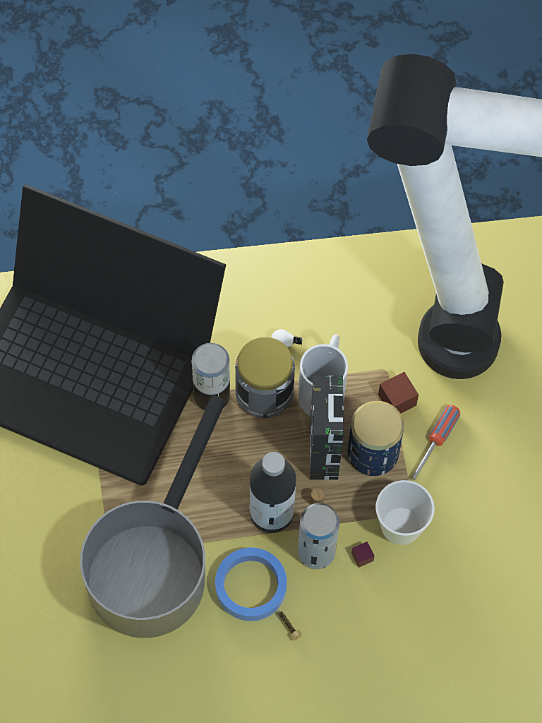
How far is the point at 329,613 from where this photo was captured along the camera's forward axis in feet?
9.066

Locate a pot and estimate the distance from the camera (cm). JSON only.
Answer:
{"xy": [149, 554], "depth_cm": 278.9}

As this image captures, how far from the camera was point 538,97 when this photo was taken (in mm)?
3872

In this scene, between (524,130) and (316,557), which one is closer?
(524,130)

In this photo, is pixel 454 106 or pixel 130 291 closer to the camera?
pixel 454 106

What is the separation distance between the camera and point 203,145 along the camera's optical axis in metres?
3.819

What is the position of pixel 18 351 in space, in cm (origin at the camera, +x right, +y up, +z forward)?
(-36.9, 1.4, 290.4)

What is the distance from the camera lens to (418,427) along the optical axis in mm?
2879

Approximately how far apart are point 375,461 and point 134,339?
1.341ft

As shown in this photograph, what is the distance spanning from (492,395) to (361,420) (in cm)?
24.3

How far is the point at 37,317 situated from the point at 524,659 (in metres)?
0.862

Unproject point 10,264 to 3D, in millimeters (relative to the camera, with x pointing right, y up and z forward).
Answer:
(-486, 181, 3710)

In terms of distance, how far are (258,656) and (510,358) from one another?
0.585 meters

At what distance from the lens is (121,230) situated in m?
2.798

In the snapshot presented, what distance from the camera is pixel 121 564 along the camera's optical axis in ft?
9.131

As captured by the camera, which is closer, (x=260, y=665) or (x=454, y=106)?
(x=454, y=106)

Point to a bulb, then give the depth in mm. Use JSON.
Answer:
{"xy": [286, 337], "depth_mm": 2905}

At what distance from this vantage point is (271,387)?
2.785 metres

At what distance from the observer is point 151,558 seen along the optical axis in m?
2.787
